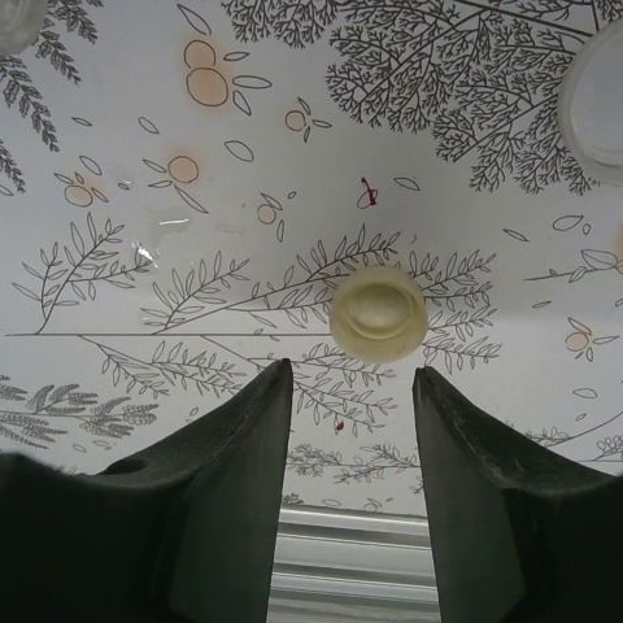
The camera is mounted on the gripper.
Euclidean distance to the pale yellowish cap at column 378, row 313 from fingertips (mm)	25
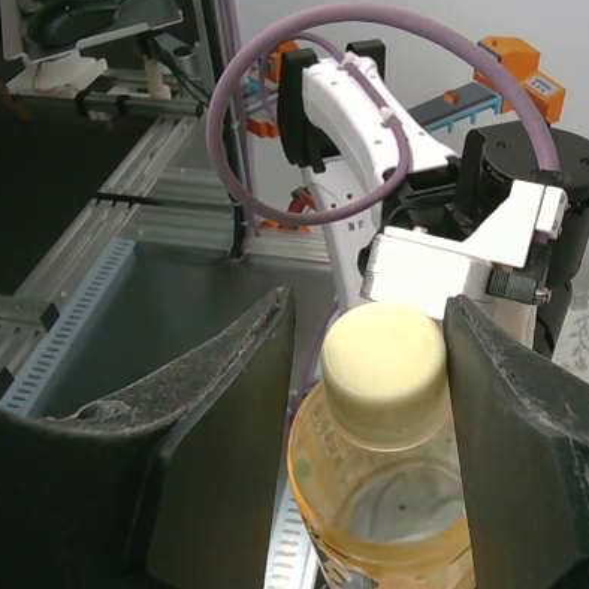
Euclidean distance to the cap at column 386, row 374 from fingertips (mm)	23
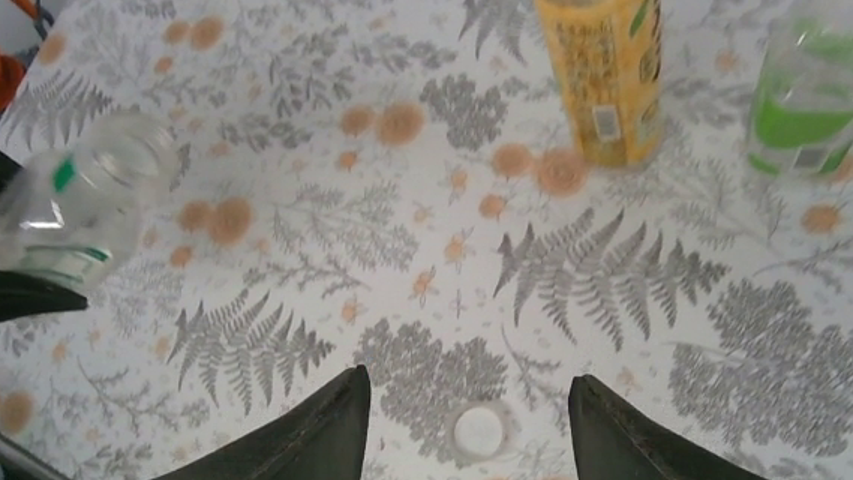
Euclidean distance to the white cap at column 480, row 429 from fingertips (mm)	263
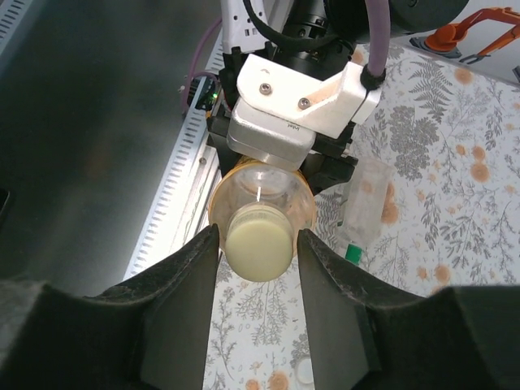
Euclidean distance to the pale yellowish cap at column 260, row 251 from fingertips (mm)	10
